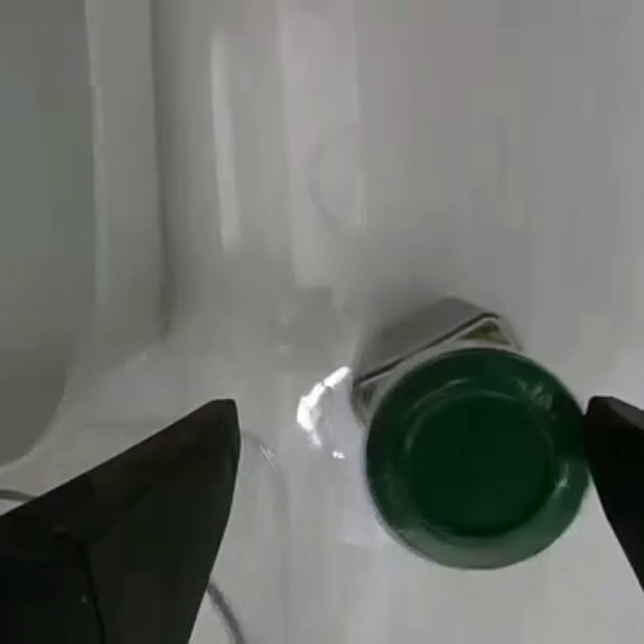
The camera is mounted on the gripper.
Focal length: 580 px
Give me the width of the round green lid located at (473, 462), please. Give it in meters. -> About 0.039 meters.
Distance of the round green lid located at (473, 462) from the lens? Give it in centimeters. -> Looks like 10.5 centimeters.
